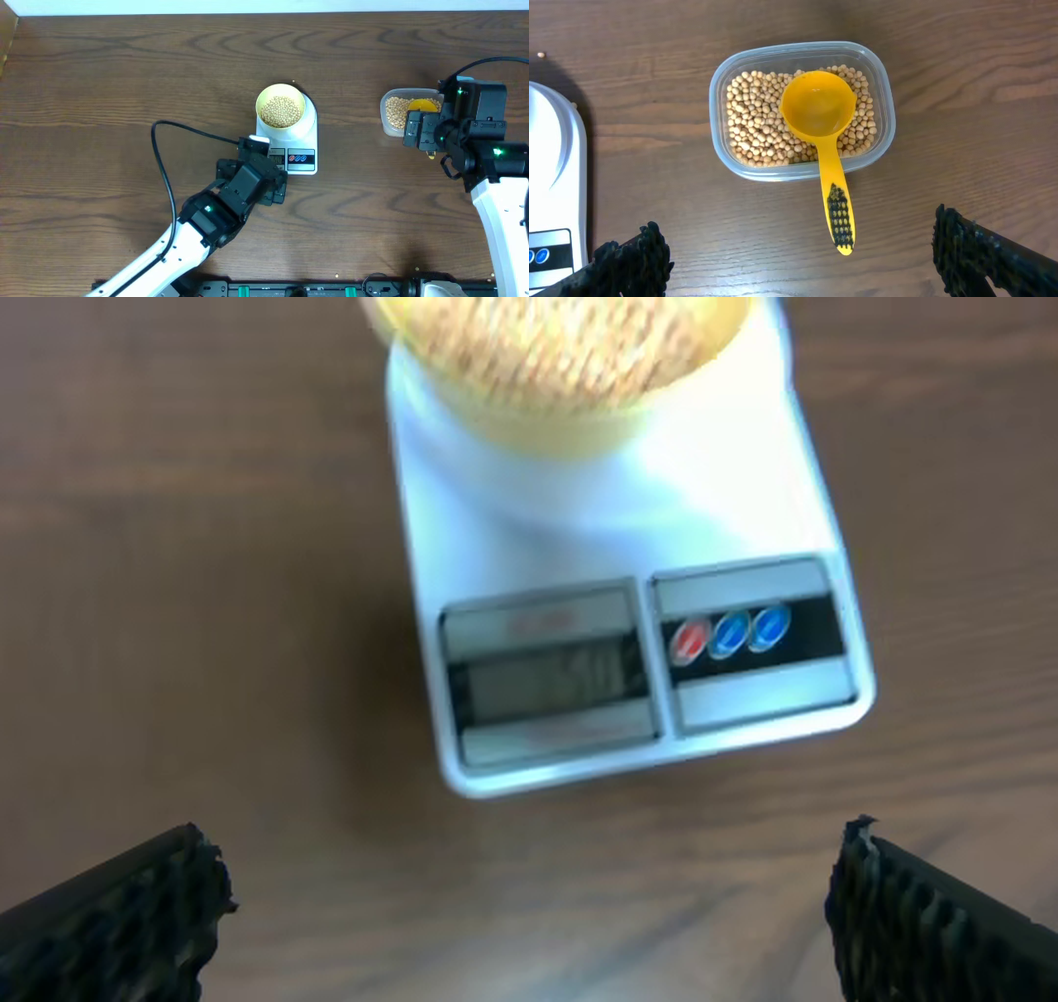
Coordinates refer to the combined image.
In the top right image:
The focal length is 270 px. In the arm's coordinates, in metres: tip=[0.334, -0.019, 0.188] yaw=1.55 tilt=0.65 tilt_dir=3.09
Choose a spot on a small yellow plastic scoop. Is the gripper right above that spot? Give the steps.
Small yellow plastic scoop: pixel (818, 108)
Spot straight below the gripper: (786, 218)
Offset right in the picture ≈ 0.029 m
Offset up in the picture ≈ 0.104 m
Picture right, in the arm's axes = (cos(yaw), sin(yaw)) = (cos(1.55), sin(1.55)) = (0.021, 1.000)
Picture up, in the arm's axes = (-sin(yaw), cos(yaw)) = (-1.000, 0.021)
Move = offset right × picture right + offset up × picture up = 0.029 × (0.021, 1.000) + 0.104 × (-1.000, 0.021) = (-0.103, 0.031) m
Goal = tip + move = (0.334, -0.019) + (-0.103, 0.031) = (0.231, 0.012) m
Distance to move = √((-0.103)² + 0.031²) = 0.108 m
Lined up (within 0.02 m)? 0.108 ≥ 0.02, so no
